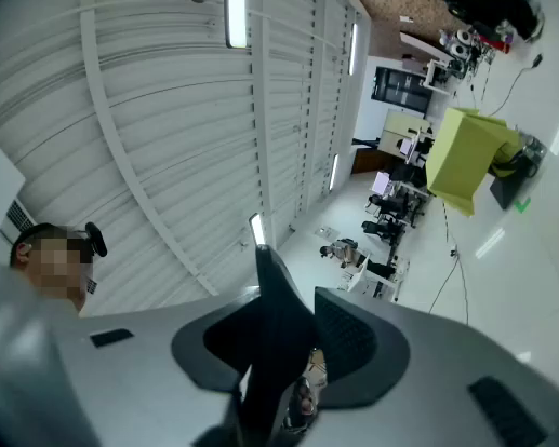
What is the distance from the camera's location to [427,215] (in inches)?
100.06

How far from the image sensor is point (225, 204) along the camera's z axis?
2.401 m

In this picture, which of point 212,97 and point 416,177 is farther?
point 416,177

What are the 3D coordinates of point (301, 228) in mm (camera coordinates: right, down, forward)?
(653, 150, 4885)

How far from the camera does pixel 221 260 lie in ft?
9.491

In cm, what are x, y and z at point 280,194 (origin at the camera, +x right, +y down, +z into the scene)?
(2.1, -62.3, 349.1)

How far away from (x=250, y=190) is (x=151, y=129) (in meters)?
1.698

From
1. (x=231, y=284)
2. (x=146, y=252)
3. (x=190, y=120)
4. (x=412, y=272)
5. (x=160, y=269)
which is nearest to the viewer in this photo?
(x=190, y=120)

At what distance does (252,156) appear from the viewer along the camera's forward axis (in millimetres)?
2362

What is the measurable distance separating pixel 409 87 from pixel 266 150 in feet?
26.854

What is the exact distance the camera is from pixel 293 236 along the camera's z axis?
4.706 m

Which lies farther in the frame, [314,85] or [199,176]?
[314,85]

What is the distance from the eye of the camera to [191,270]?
2.368 m

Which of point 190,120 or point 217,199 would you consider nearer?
point 190,120

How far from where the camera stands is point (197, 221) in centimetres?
213.2

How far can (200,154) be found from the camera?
1727 millimetres

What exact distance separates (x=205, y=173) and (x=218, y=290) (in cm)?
246.0

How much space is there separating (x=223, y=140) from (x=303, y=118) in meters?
1.866

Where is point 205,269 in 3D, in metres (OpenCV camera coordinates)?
(-1.261, 0.794, 2.656)

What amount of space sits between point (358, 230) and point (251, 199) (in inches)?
134.23

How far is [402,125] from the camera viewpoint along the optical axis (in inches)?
186.28

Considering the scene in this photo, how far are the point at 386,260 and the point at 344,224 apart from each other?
5.388 ft

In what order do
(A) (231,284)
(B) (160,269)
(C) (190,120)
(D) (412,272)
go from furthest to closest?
(A) (231,284) > (D) (412,272) > (B) (160,269) > (C) (190,120)
